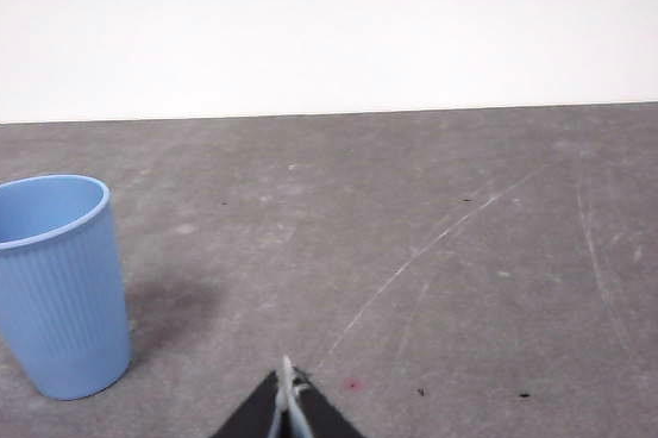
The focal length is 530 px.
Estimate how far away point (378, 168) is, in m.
0.555
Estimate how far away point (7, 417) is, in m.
0.298
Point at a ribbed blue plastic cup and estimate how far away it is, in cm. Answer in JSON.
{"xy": [30, 243], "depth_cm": 24.1}
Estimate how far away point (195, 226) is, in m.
0.474
